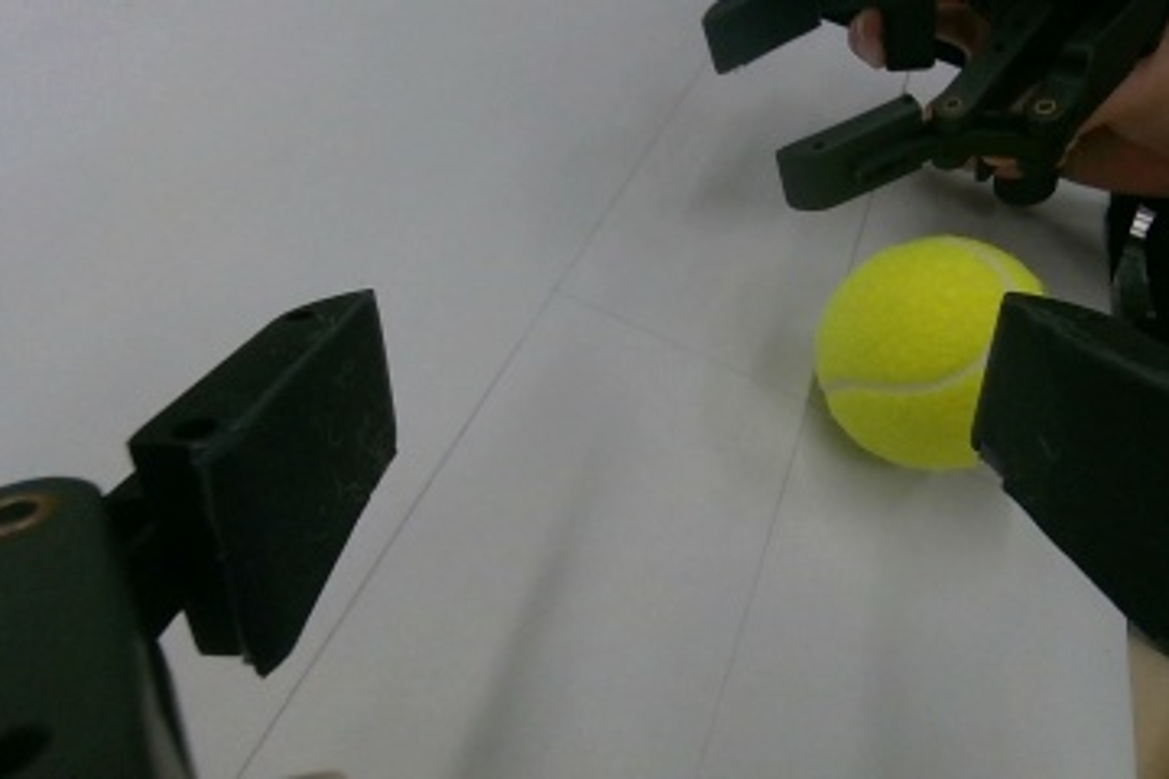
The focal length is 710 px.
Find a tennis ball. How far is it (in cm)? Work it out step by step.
Position in the image: (904, 332)
Opposite edges: (875, 452), (957, 236)
Size in the image = √((957 - 875)² + (452 - 236)²) = 231 px
True size ≈ 6.4 cm
Depth = focal length · true size / size in the image = 710 · 6.4 / 231 = 19.7 cm
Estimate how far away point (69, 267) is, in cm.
20.6
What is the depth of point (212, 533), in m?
0.06
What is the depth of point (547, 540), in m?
0.19
